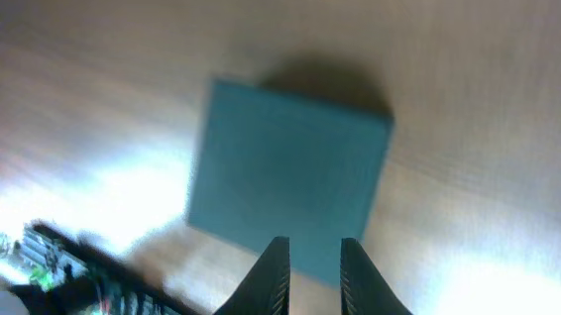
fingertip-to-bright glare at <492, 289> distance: 35.6 cm.
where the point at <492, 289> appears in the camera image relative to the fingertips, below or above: Below.
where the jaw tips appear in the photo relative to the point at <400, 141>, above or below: Below.
